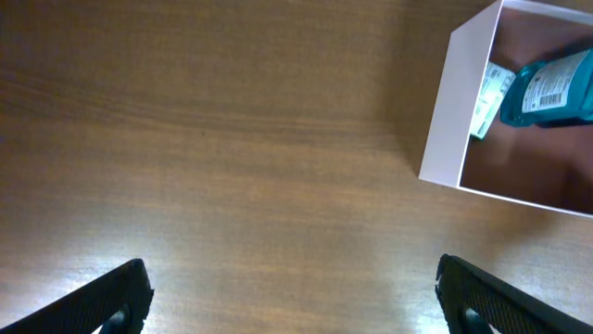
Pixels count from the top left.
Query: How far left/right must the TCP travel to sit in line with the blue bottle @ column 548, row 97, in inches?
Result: right: 10.3
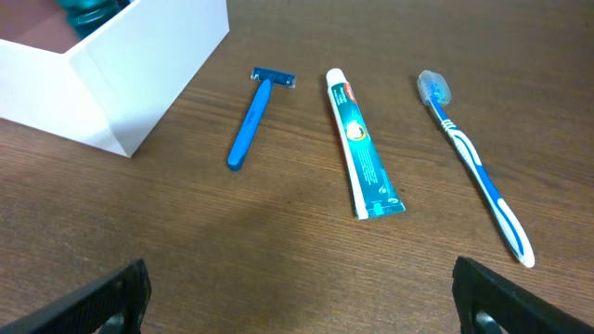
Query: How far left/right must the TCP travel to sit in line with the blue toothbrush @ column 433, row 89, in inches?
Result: right: 5.2
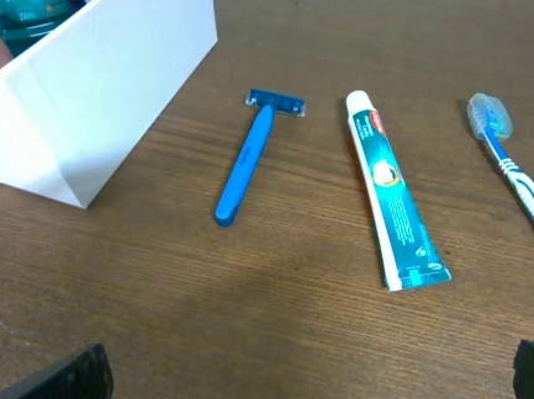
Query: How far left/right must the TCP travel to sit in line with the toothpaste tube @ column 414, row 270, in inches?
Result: right: 2.3
